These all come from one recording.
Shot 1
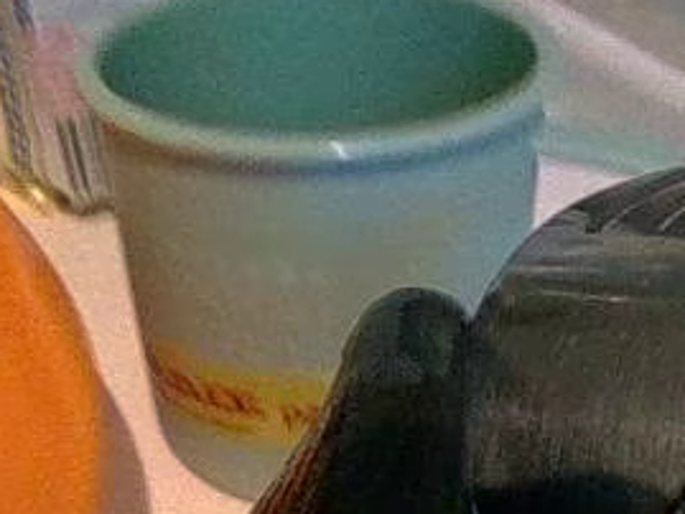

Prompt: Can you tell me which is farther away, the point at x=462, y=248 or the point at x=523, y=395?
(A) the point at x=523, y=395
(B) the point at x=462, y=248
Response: B

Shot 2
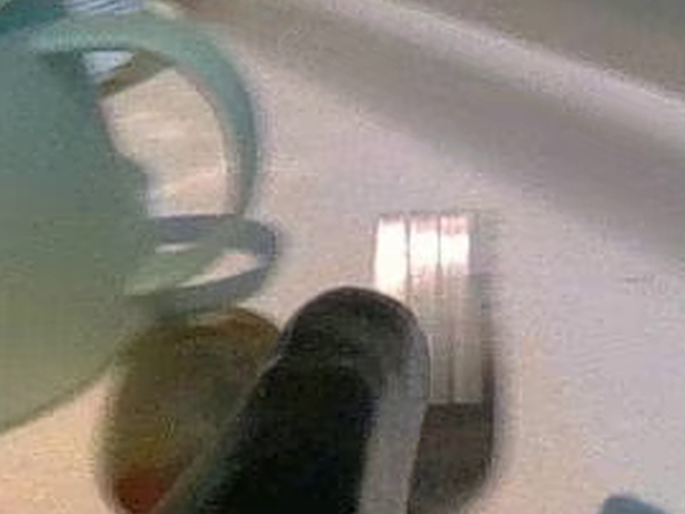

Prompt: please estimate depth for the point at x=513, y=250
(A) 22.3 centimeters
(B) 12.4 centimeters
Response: A

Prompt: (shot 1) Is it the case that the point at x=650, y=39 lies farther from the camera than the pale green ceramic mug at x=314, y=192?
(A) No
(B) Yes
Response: B

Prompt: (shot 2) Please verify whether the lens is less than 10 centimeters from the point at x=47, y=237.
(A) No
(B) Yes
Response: A

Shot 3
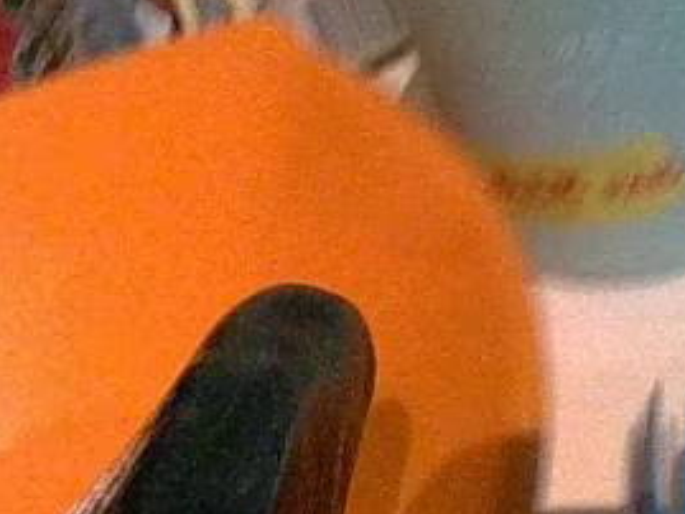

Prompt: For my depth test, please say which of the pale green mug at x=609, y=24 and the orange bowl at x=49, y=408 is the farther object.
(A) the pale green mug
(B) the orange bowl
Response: B

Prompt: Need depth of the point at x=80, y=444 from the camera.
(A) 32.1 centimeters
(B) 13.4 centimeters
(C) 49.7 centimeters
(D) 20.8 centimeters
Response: D

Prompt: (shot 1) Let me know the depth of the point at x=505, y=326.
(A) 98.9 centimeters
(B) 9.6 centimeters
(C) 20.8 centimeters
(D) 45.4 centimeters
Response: B

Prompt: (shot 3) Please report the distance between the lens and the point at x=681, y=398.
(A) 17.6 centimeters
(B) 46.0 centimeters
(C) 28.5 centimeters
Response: A

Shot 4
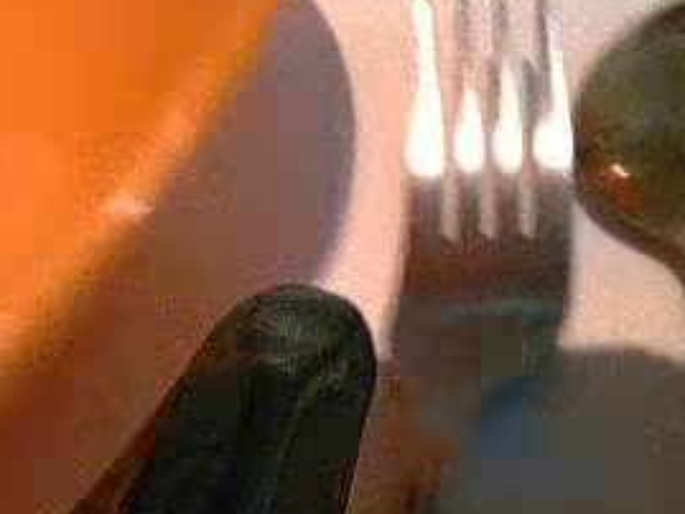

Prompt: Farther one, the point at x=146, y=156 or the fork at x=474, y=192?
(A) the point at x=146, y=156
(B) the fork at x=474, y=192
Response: B

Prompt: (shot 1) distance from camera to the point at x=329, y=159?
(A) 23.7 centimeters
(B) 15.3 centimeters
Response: B

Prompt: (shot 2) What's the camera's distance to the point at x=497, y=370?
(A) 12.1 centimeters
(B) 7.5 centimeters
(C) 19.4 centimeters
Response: C

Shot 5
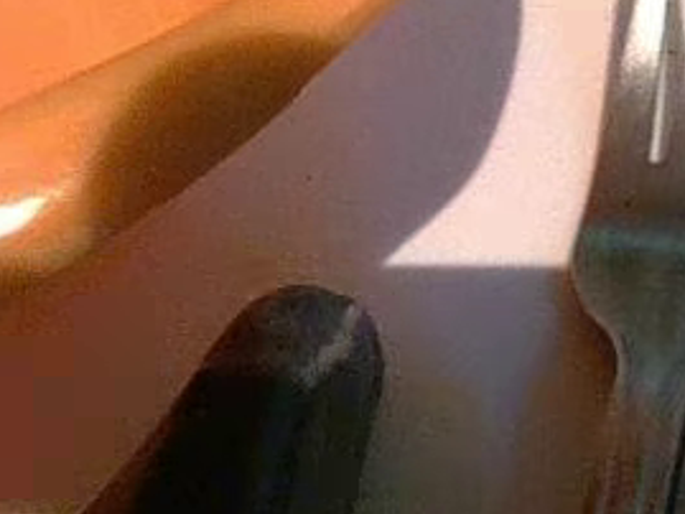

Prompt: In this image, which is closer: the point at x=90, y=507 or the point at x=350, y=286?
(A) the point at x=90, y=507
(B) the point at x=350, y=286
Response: A

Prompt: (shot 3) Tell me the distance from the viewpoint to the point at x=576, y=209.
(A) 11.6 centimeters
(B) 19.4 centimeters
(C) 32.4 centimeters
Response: B

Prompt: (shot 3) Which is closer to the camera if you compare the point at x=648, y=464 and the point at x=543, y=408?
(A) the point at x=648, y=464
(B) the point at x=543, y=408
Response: B

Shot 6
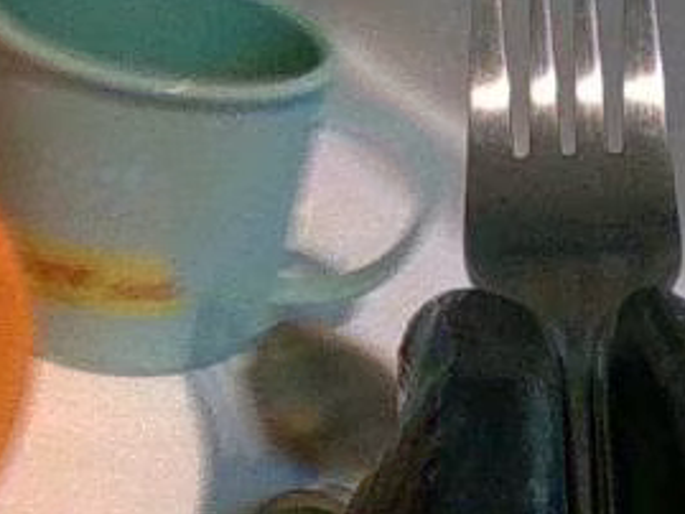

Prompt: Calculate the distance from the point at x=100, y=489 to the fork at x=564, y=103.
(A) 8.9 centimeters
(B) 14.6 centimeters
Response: B

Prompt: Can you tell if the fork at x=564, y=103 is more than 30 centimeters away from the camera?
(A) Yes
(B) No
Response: B

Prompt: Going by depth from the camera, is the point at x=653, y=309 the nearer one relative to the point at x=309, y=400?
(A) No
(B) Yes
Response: B

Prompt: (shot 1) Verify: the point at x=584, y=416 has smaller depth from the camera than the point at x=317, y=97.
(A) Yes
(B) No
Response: A

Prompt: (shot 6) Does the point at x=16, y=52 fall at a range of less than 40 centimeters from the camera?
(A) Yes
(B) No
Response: A

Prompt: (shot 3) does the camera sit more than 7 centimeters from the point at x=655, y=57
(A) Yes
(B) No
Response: A

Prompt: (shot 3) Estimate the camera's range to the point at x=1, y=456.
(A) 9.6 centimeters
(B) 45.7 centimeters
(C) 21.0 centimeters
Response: C

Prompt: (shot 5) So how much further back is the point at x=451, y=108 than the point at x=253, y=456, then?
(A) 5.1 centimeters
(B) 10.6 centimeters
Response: A

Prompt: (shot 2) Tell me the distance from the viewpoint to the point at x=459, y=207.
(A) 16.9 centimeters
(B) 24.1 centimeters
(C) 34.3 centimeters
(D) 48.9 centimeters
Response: B

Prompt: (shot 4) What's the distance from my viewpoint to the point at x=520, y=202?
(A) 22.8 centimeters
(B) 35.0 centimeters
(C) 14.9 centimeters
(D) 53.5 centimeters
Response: C

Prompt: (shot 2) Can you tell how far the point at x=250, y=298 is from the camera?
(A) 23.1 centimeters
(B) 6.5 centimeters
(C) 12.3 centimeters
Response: A

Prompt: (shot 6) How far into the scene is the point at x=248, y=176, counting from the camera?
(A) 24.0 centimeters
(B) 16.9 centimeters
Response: A

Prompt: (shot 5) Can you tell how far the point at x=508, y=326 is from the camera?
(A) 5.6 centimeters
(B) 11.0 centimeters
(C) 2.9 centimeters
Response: B

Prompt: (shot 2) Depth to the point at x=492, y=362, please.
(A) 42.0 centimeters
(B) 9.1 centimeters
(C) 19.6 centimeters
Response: C

